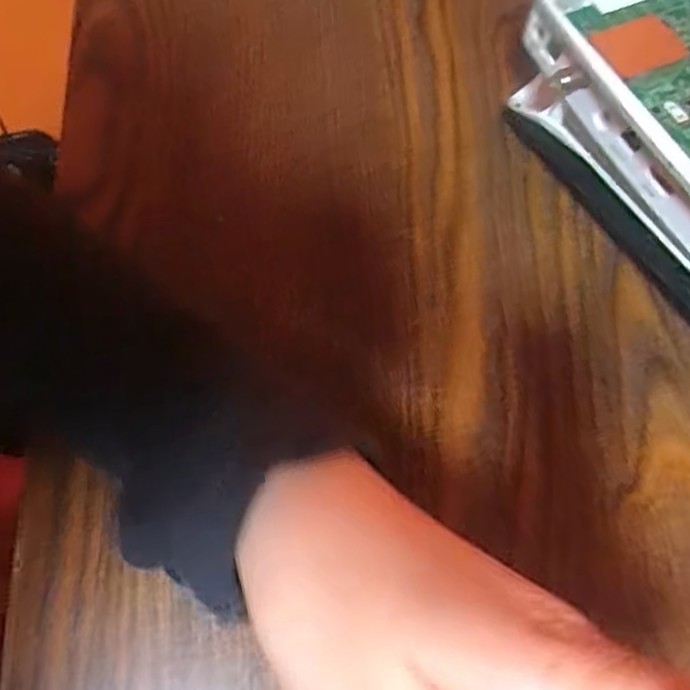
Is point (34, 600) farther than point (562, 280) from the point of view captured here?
No

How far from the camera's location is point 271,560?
15.4 cm

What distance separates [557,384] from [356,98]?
152mm

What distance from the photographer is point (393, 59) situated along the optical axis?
31.5 centimetres

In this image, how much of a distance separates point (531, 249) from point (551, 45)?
83 mm

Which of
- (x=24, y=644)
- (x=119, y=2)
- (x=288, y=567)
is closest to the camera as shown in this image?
(x=288, y=567)

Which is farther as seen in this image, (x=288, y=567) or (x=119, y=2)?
(x=119, y=2)

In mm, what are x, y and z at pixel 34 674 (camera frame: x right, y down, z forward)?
(-102, 107, 224)

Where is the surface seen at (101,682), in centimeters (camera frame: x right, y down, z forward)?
(-8.0, 10.9, 22.5)

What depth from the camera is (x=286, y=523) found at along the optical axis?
0.156 metres

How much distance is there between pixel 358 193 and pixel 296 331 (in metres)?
0.068

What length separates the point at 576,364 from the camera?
0.921 feet

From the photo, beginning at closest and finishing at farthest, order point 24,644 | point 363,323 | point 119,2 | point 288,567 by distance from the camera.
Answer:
point 288,567 → point 24,644 → point 363,323 → point 119,2

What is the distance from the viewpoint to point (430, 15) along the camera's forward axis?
0.327 meters

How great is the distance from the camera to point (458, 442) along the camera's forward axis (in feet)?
0.872

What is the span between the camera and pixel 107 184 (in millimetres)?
274

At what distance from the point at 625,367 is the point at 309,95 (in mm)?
178

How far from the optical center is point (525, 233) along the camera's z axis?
29.6 cm

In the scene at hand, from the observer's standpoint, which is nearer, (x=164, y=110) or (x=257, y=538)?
(x=257, y=538)

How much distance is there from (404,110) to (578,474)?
0.171m

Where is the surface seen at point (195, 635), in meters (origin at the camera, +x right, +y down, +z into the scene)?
(-0.050, 0.096, 0.231)

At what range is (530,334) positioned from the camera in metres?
0.283

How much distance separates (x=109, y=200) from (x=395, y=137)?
128 millimetres
